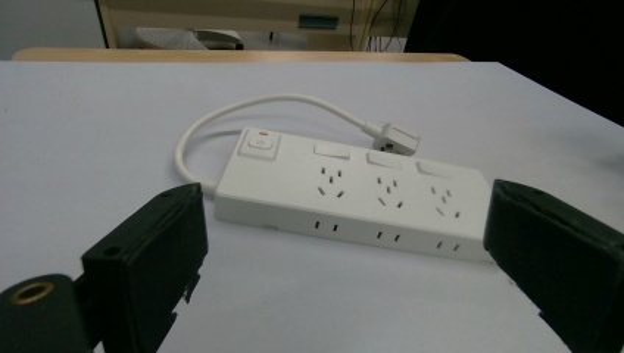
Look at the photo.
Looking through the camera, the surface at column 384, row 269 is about 21.1 centimetres away.
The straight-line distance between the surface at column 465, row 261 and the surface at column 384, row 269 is 6.6 centimetres.
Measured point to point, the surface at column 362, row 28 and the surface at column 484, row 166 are 149.9 centimetres apart.
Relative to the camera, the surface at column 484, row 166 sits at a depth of 33.5 centimetres.
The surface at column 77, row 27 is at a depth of 114.7 centimetres.
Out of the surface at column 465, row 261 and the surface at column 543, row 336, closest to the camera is the surface at column 543, row 336.
